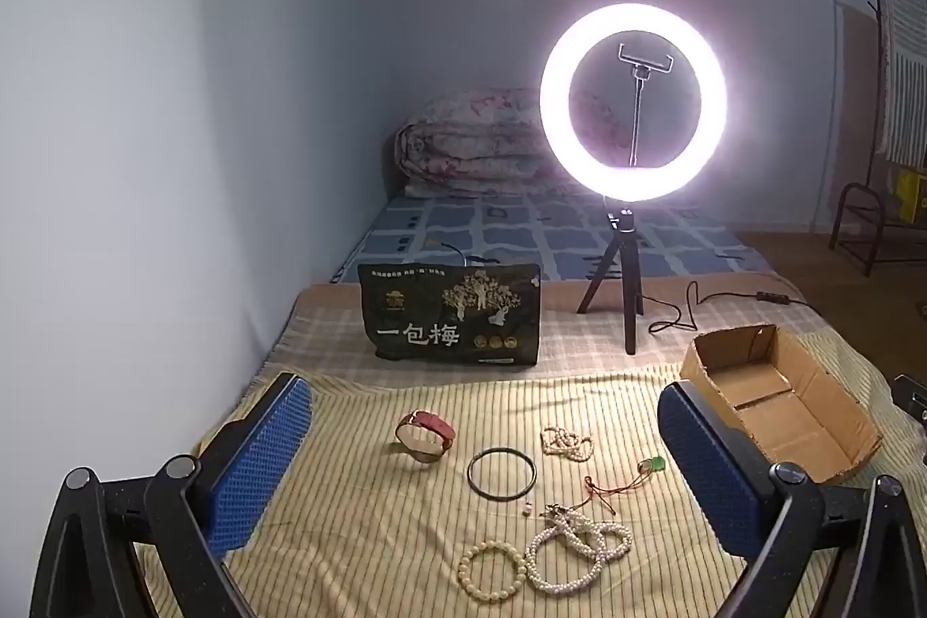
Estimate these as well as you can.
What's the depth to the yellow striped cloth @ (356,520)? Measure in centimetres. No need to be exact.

Depth: 34 cm.

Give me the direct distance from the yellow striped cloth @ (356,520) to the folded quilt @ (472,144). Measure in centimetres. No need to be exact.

Close to 111 cm.

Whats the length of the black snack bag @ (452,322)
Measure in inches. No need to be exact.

My estimate is 9 in.

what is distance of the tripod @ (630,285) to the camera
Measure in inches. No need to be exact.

It's roughly 23 in from the lens.

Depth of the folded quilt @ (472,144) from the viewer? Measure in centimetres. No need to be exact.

Somewhere near 126 cm.

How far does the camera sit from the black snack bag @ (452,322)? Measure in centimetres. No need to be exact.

Roughly 55 cm.

